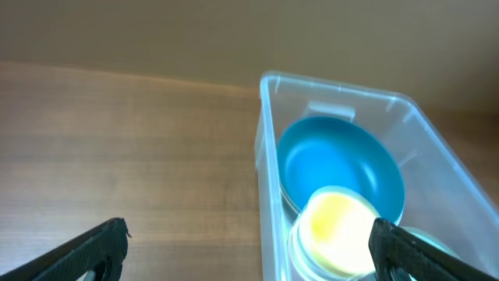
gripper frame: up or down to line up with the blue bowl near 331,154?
down
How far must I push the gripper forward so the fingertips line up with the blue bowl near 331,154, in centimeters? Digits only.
32.4
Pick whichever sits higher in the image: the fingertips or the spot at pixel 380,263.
the fingertips
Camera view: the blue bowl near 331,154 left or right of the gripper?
right
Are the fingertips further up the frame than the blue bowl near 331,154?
no
